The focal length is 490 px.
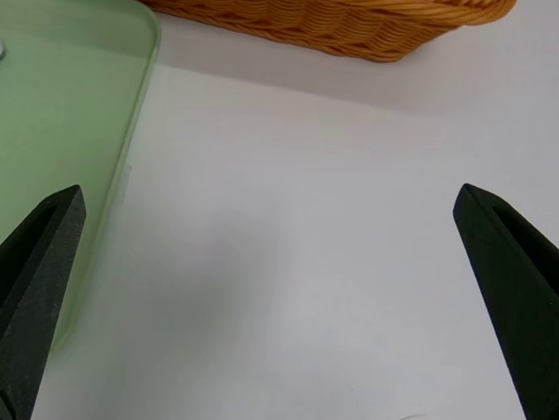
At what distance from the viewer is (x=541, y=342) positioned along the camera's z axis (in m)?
0.088

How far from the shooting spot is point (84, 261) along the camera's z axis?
281 millimetres

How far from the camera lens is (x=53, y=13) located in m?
0.342

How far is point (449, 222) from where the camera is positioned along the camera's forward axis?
333mm

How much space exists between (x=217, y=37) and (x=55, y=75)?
0.394 ft

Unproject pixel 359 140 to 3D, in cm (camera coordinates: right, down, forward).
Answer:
(5.4, -4.8, 34.7)

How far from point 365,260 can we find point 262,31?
0.590 ft

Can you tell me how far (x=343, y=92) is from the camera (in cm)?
36.0

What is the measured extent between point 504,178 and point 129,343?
0.895 feet

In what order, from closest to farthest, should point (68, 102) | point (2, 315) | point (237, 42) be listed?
point (2, 315)
point (68, 102)
point (237, 42)

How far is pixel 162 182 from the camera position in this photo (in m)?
0.310

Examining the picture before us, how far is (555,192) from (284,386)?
0.232 meters

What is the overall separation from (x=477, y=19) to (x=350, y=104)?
97 millimetres

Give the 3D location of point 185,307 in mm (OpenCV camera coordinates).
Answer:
(-56, 58, 282)

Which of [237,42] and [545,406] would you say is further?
[237,42]

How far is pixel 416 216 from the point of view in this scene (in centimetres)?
33.1

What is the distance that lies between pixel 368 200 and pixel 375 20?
0.112 metres

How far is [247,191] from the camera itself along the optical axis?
0.318 m

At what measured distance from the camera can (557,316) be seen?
0.275 feet

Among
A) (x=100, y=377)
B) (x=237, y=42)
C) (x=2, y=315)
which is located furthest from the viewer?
(x=237, y=42)

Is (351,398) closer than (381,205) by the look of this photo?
Yes

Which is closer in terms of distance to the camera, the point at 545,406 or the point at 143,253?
the point at 545,406

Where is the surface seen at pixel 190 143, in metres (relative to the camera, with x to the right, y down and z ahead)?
(-0.060, -0.045, 0.324)
